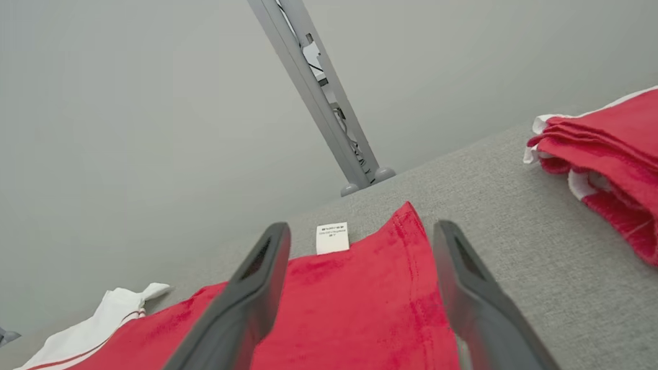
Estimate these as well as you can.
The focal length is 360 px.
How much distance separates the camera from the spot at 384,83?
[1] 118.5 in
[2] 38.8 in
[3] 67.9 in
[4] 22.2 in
[4]
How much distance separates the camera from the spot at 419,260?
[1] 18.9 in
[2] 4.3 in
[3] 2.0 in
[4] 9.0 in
[4]
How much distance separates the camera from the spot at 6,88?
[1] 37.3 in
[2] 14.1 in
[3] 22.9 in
[3]
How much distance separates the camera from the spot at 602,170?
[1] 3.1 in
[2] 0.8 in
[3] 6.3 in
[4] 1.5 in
[3]
